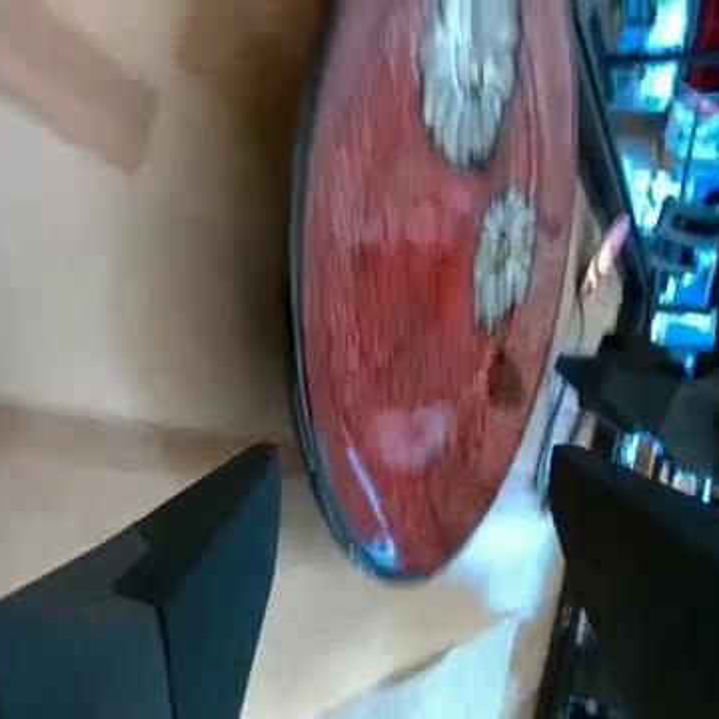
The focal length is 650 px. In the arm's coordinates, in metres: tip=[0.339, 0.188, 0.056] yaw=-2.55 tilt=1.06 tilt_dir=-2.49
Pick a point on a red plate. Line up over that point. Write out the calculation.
Red plate: at (422, 362)
Spot straight below the gripper: (184, 418)
Offset right in the picture ≈ 0.097 m
Offset up in the picture ≈ -0.012 m (measured parallel to the ground, though from here the point appears above the landing spot)
Picture right, in the arm's axes = (cos(yaw), sin(yaw)) = (cos(-2.55), sin(-2.55)) = (-0.830, -0.558)
Picture up, in the arm's axes = (-sin(yaw), cos(yaw)) = (0.558, -0.830)
Move = offset right × picture right + offset up × picture up = 0.097 × (-0.830, -0.558) + (-0.012) × (0.558, -0.830) = (-0.087, -0.044) m
New position = tip + move = (0.339, 0.188) + (-0.087, -0.044) = (0.252, 0.144) m
Length of the move = √((-0.087)² + (-0.044)²) = 0.097 m
Already lined up (within 0.02 m)? 0.097 ≥ 0.02, so no
